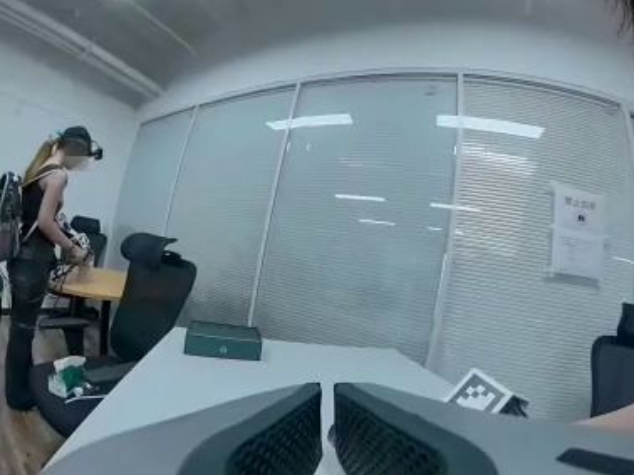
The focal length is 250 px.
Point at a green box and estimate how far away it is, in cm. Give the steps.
Location: (222, 338)
Endpoints: (184, 337), (261, 345)
Span in pixels = √((261 - 184)² + (345 - 337)²) = 77 px
Physical span ≈ 23.6 cm
Depth = focal length × physical span / span in pixels = 250 × 23.6 / 77 = 76.6 cm
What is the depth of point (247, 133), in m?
1.71
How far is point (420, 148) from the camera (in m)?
1.28
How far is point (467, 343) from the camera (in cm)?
112.3
